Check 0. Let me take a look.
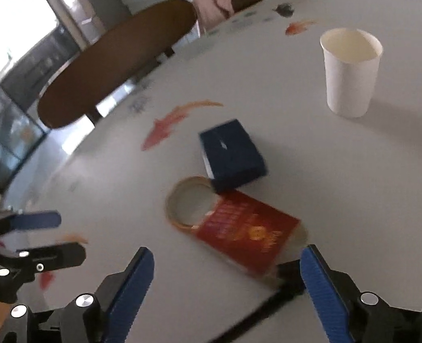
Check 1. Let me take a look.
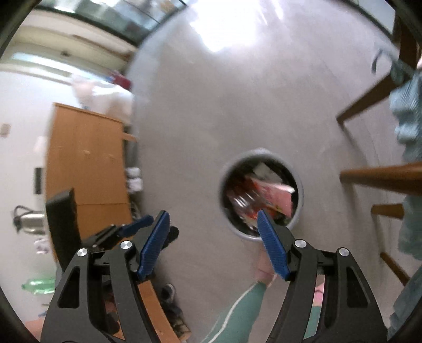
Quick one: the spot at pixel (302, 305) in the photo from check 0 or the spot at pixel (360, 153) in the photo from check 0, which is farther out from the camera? the spot at pixel (360, 153) in the photo from check 0
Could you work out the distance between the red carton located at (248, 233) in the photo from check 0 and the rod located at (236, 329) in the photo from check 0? approximately 81 mm
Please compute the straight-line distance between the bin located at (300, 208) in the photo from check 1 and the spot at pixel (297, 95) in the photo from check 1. approximately 488 mm
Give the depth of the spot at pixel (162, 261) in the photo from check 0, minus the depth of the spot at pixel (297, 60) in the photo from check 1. -322 mm
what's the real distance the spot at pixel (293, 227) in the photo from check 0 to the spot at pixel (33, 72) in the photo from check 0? approximately 3307 mm
